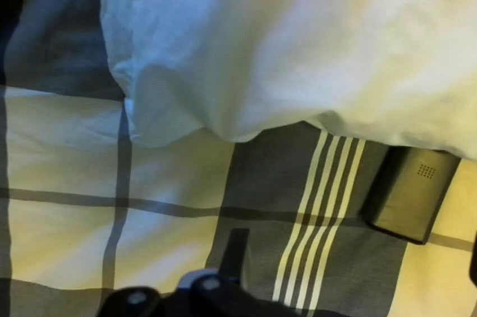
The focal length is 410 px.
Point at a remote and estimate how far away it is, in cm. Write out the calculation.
Pixel: (413, 196)
Edge pixels: (375, 176), (441, 203)
Size in pixels = sqrt((441 - 375)^2 + (203 - 176)^2) = 71 px
Actual size ≈ 5.3 cm
Distance from the camera = focal length * actual size / size in pixels = 410 * 5.3 / 71 = 30.6 cm
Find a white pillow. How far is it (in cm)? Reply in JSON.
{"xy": [368, 73], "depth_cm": 21.4}
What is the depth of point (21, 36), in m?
0.266
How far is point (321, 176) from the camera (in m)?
0.310
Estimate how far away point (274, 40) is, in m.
0.214
